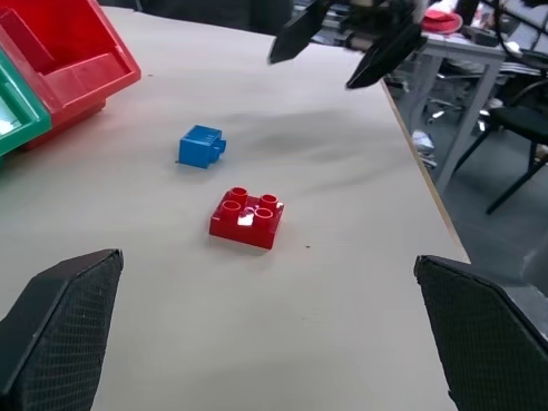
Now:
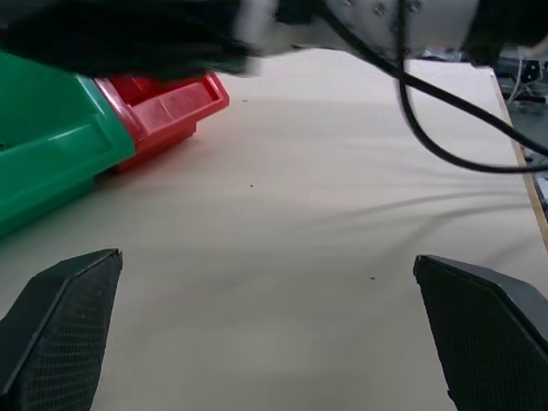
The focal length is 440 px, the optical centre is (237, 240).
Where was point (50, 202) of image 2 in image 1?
out of view
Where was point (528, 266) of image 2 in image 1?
[430, 230]
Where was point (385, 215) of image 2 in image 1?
[306, 189]
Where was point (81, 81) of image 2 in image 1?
out of view
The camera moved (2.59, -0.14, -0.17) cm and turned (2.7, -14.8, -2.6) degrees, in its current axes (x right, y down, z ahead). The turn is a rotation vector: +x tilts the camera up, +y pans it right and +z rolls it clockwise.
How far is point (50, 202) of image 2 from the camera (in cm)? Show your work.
Same point in image 1: out of view, so can't triangulate
Depth by eye ~ 24.1 cm
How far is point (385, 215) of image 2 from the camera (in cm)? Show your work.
Same point in image 1: (306, 189)
Lens distortion: small
Corrected for the turn = (306, 189) rotated by (-2.7, 14.8, 2.6) degrees = (432, 213)
Disparity in x = 432 - 385 = 47 px
Pixels from centre = 432 - 237 = 195 px
Depth = (focal length * move right - pixels from centre * move ahead) / disparity = (440 * 2.59 - 195 * (-0.17)) / 47 = (1139.6 - (-33.15)) / 47 = 1172.75 / 47 = 25.0 cm
